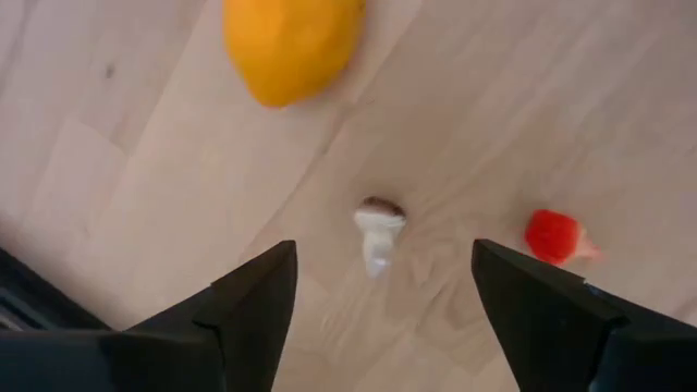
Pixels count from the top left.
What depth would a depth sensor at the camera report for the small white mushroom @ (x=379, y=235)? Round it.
19 cm
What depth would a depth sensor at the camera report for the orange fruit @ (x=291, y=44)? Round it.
13 cm
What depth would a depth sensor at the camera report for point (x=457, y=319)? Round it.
19 cm
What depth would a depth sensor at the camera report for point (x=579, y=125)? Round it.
16 cm
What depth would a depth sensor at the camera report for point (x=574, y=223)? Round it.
16 cm
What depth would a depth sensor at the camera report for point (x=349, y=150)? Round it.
18 cm
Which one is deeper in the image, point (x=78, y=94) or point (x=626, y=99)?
point (x=78, y=94)
